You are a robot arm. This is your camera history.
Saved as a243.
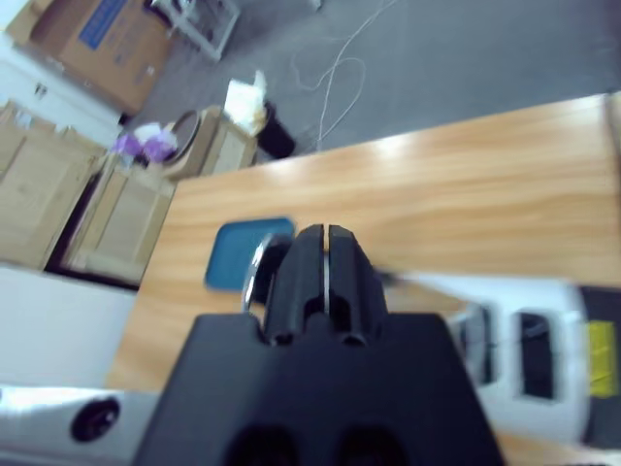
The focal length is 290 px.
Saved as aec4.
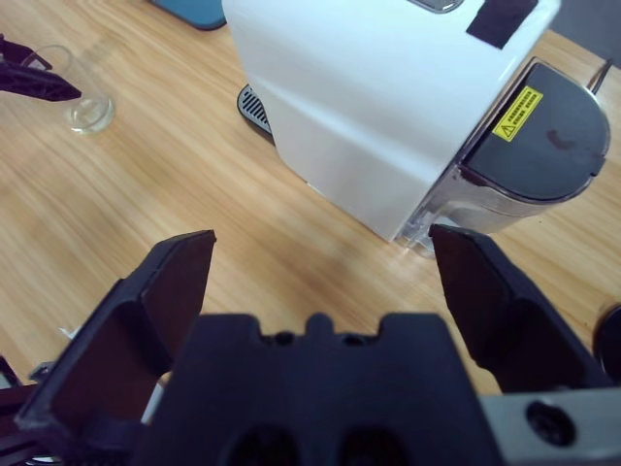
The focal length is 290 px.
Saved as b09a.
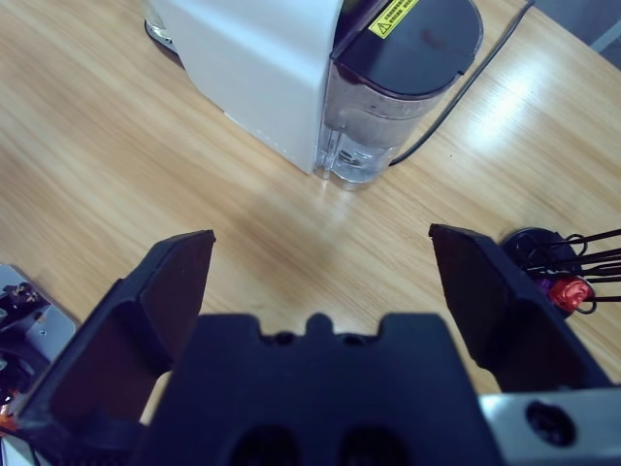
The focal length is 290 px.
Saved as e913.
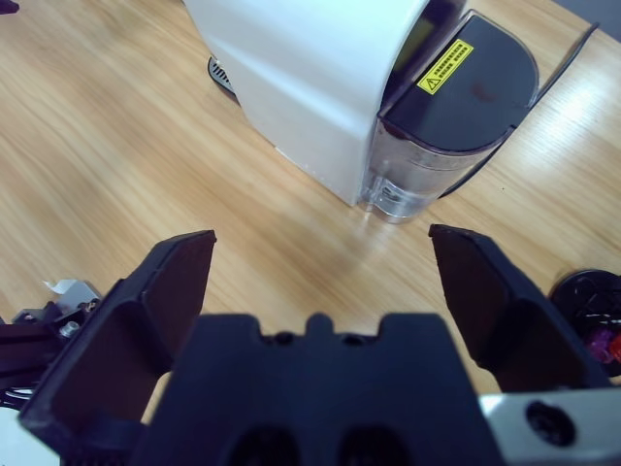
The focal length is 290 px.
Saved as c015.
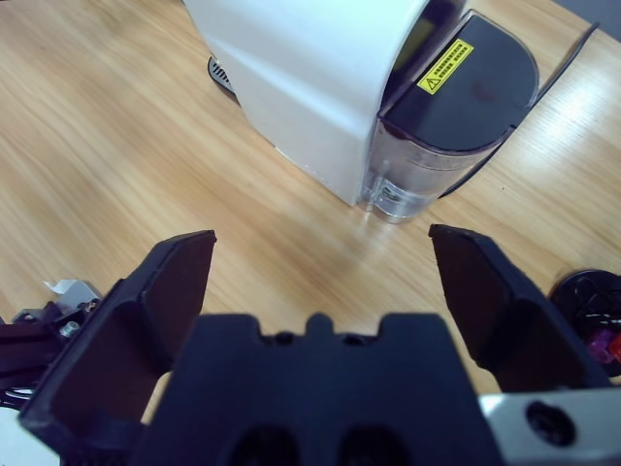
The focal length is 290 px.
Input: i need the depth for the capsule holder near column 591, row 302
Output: Maybe 30 centimetres.
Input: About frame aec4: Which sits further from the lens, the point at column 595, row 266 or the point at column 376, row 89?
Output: The more distant is the point at column 595, row 266.
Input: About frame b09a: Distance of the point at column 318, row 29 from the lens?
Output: Looks like 16 centimetres.
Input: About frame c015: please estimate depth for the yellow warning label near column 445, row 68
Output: Roughly 18 centimetres.
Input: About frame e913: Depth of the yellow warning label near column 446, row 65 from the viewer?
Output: The camera is 18 centimetres from the yellow warning label near column 446, row 65.
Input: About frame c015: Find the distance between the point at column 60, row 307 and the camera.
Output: The camera is 33 centimetres from the point at column 60, row 307.
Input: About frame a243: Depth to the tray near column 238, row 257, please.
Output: 65 centimetres from the camera.
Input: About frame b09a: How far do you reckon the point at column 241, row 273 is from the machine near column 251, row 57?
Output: They're about 20 centimetres apart.
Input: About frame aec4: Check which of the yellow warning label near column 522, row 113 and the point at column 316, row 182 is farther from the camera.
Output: That's the point at column 316, row 182.
